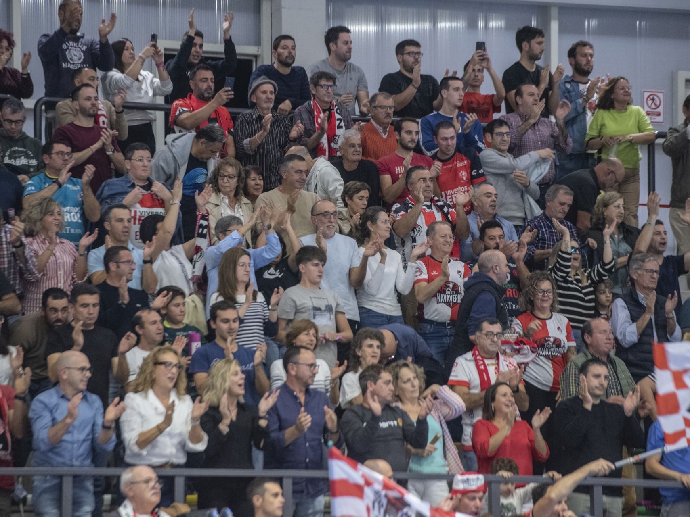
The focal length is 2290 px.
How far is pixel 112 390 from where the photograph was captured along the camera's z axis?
634 inches

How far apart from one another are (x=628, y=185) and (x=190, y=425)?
32.2 ft

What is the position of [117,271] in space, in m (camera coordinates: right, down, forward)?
(-1.69, 0.09, 17.04)

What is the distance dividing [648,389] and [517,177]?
3.97 m

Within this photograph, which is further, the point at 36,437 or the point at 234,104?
the point at 234,104

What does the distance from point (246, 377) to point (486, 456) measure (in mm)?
1763

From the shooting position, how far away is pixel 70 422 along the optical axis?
1412 centimetres

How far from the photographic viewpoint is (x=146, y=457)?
14517mm

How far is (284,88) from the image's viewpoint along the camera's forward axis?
22778mm

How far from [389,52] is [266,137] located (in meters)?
8.62

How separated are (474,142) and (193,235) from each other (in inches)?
145

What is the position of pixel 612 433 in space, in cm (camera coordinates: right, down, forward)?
(188, 123, 1612)

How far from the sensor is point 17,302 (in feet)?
54.7

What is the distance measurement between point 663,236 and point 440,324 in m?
3.35

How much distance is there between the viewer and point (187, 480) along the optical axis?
49.3ft

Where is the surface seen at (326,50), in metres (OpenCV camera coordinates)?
(-0.22, -2.48, 27.28)

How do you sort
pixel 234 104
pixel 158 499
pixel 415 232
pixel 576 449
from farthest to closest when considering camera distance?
pixel 234 104
pixel 415 232
pixel 576 449
pixel 158 499

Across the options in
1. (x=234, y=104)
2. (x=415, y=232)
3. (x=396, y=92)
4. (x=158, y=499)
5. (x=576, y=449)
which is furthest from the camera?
(x=234, y=104)

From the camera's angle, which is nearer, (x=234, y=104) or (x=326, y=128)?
(x=326, y=128)

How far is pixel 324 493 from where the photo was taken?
1494cm

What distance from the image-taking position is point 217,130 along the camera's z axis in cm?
2029

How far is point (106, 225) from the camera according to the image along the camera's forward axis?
18.0 m
